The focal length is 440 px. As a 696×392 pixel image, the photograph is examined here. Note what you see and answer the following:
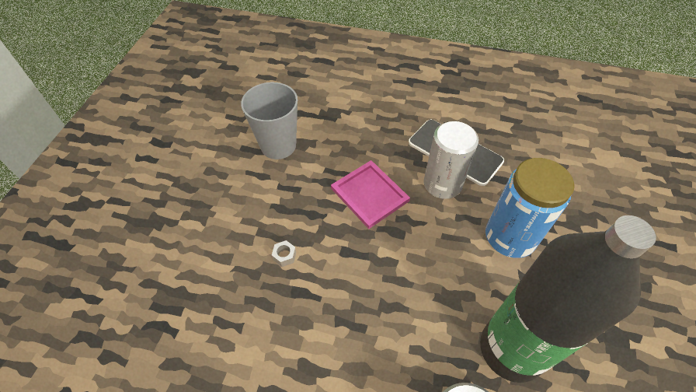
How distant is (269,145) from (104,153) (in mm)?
313

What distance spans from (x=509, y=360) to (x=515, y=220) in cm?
18.2

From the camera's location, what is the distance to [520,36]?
2.20m

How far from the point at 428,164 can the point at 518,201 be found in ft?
0.56

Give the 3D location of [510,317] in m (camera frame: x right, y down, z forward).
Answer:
(0.179, 0.134, 0.484)

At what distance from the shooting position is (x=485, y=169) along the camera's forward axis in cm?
76.0

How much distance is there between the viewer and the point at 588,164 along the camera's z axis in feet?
2.55

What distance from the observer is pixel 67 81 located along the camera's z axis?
2.03m

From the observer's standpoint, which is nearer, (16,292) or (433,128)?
(16,292)

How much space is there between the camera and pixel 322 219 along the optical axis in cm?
71.3

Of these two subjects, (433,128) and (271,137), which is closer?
(271,137)

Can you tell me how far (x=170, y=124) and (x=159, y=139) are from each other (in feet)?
0.14

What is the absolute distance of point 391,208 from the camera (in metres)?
0.71

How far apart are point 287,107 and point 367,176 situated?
186 mm

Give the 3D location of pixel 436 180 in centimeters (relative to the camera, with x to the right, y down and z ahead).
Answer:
(14.2, -2.4, 70.1)

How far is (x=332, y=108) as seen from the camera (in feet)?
2.82

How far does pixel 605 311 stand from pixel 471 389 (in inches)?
8.67

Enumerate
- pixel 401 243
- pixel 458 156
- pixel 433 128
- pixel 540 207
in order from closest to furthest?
pixel 540 207
pixel 458 156
pixel 401 243
pixel 433 128

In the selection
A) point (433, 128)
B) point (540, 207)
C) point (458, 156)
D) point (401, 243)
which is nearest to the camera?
point (540, 207)

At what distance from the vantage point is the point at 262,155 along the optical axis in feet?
2.60

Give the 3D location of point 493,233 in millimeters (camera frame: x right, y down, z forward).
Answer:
(219, 57, 659)

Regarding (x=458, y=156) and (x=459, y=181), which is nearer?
(x=458, y=156)

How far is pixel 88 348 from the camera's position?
1.960 feet
